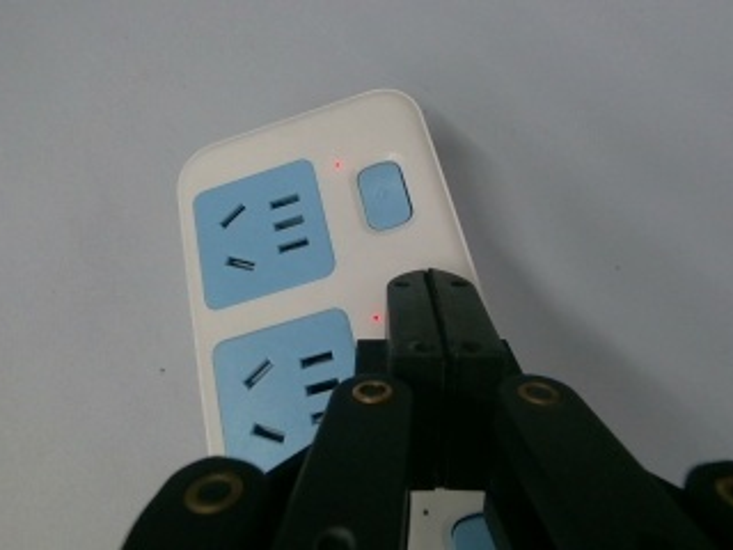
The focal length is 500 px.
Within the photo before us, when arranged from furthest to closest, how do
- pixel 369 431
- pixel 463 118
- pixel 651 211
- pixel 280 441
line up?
pixel 463 118, pixel 651 211, pixel 280 441, pixel 369 431

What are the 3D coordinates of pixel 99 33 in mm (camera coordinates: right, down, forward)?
(-109, -99, 204)

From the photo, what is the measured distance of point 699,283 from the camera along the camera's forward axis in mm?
128

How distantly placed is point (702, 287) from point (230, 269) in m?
0.12

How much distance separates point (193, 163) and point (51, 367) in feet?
0.28

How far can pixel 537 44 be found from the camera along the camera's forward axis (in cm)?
15.8

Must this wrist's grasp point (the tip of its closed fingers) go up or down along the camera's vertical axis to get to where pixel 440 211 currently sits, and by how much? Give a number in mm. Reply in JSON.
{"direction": "up", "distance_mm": 21}

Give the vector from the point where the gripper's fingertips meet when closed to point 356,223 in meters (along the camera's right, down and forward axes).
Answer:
(-0.013, -0.019, 0.010)

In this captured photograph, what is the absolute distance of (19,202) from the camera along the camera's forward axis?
0.613ft

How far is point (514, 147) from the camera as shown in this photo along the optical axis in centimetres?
15.0

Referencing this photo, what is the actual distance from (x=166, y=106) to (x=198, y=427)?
0.12 meters

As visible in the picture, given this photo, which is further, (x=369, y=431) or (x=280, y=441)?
(x=280, y=441)

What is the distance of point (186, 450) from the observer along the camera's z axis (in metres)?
0.14

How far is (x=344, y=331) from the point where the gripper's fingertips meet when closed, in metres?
0.02

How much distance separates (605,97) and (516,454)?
12.7cm

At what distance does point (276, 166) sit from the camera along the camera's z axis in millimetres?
132

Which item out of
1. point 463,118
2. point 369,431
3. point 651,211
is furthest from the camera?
point 463,118

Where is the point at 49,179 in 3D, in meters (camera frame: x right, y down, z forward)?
(-0.118, -0.036, 0.187)

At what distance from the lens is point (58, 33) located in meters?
0.21

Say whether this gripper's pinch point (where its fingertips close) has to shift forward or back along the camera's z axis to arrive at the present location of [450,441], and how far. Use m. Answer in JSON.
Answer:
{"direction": "back", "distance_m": 0.035}

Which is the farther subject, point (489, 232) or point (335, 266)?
point (489, 232)

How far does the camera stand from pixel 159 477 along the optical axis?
0.14 metres

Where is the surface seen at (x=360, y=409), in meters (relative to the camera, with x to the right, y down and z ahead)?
(-0.001, 0.018, 0.067)

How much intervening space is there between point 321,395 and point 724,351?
10.0 cm

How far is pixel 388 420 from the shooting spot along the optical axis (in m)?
0.07

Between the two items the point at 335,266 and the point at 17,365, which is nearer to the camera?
the point at 335,266

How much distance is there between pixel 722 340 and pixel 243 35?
184 mm
